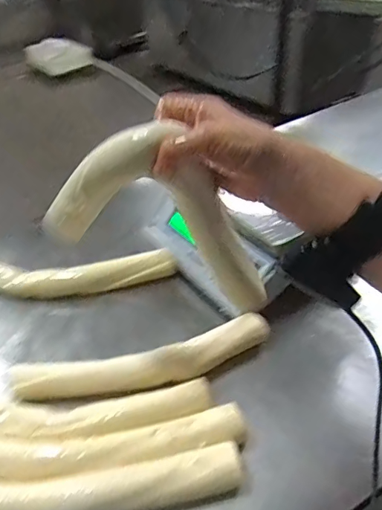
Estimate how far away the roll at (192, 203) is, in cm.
44.0
